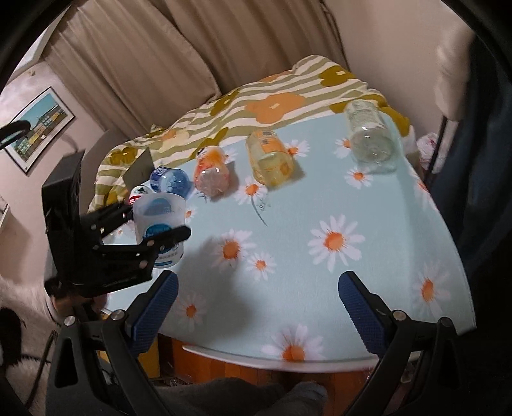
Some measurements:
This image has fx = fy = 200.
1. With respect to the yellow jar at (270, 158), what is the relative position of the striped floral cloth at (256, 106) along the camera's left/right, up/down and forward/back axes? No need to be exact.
left: 2 centimeters, up: 46 centimeters, forward: 59 centimeters
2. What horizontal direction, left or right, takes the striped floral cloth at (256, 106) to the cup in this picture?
left
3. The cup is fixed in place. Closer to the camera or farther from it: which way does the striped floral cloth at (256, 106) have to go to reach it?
closer
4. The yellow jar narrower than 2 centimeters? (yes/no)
no
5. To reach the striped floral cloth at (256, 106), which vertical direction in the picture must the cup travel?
up
